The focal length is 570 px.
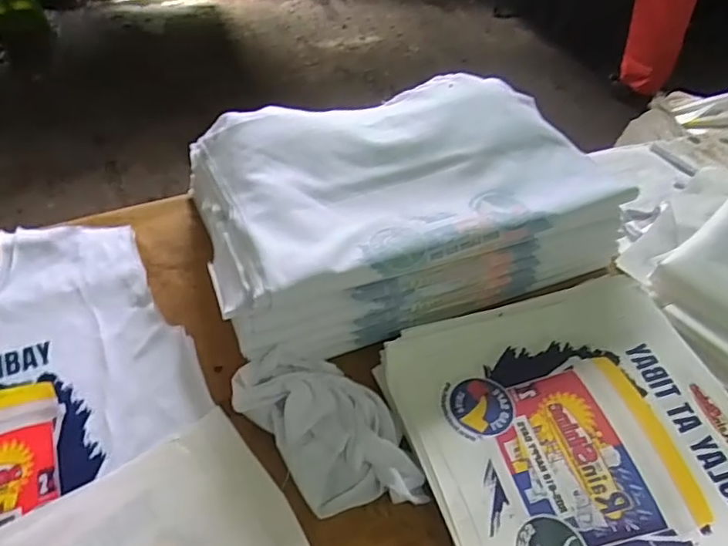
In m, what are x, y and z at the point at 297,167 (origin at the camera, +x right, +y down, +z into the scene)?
(-0.090, -0.142, 0.769)

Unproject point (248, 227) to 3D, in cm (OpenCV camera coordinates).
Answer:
(-14.0, -5.6, 69.3)

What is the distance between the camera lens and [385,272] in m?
0.682

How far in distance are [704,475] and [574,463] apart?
0.147m

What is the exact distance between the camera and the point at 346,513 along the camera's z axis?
2.037 feet

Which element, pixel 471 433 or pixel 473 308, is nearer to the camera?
pixel 471 433

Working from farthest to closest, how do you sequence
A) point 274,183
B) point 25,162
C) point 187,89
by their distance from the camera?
point 187,89, point 25,162, point 274,183

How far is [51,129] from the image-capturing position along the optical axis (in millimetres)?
2306

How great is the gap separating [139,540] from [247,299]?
266 millimetres

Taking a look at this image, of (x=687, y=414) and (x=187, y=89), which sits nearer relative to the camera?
(x=687, y=414)

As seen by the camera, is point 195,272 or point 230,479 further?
point 195,272

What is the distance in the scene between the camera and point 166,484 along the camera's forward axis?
60.7 centimetres

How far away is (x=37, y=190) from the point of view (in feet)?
6.766

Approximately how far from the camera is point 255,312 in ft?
2.155

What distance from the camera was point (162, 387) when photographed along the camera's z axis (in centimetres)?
68.9

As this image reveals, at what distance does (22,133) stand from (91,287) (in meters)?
1.853

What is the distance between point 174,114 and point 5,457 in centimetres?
213.7

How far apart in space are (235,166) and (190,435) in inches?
13.83

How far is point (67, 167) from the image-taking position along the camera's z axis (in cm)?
214.0

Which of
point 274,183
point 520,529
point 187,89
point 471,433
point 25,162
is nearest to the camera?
point 520,529

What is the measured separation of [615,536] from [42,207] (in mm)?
2072

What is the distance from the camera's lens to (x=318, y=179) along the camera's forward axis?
0.761m

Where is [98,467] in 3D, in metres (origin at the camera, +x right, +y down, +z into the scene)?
(-0.291, 0.213, 0.624)
